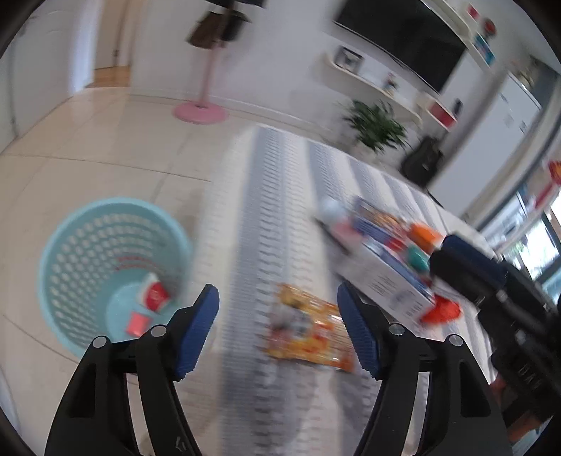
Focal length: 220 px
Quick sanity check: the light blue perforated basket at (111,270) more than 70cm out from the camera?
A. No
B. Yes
A.
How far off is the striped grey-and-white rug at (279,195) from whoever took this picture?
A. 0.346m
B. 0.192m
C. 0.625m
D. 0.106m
A.
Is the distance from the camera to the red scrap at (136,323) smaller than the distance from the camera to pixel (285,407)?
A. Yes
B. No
B.
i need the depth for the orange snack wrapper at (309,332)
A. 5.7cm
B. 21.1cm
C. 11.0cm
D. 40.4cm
B.
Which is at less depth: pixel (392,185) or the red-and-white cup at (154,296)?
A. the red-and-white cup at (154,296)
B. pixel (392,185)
A.
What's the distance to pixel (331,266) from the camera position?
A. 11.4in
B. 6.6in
A.
